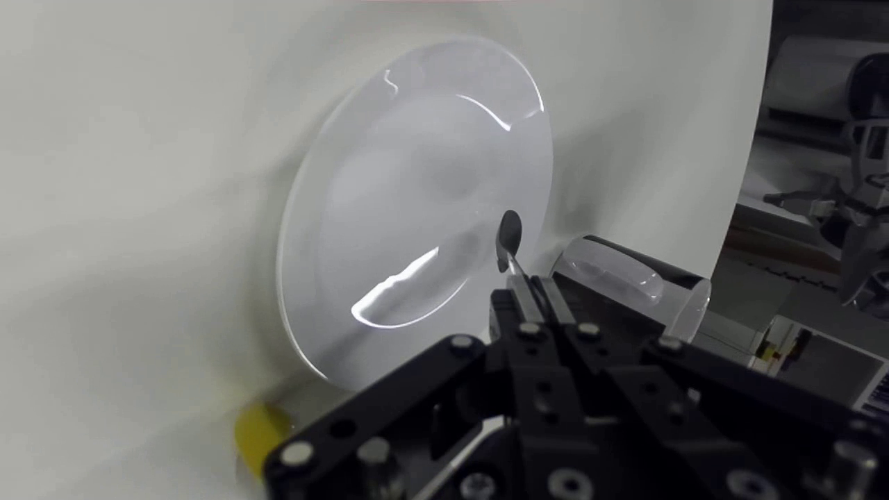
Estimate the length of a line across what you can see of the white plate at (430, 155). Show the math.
Real size ≈ 18.1 cm
Opposite edges: (316, 371), (509, 53)
Apparent size = sqrt((509 - 316)^2 + (371 - 53)^2) = 372 px
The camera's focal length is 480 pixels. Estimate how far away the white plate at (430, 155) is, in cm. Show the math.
Depth = focal length * real size / apparent size = 480 * 18.1 / 372 = 23.4 cm
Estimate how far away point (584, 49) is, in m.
0.310
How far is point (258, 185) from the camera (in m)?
0.189
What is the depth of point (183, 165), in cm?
16.6
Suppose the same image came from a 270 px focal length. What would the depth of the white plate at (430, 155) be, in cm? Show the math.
Depth = focal length * real size / apparent size = 270 * 18.1 / 372 = 13.1 cm
